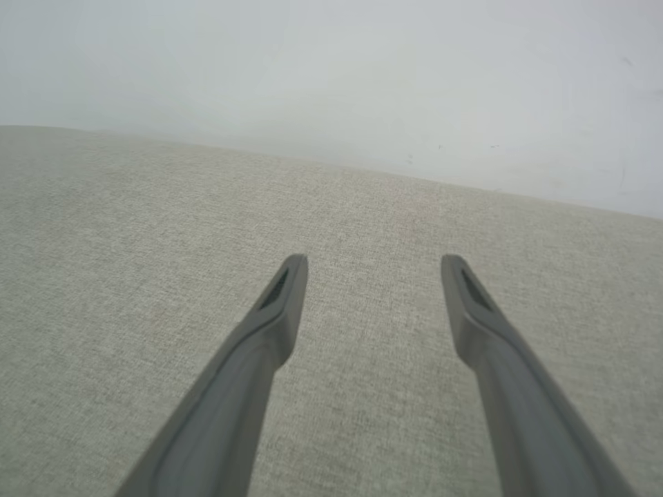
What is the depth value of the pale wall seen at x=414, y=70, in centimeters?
40.0
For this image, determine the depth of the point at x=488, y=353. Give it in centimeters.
7.3
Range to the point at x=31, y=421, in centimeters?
15.6
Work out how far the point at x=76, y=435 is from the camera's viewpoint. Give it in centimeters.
15.1
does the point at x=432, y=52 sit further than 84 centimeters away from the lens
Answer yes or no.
No
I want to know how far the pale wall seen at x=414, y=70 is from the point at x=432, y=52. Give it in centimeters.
2.8
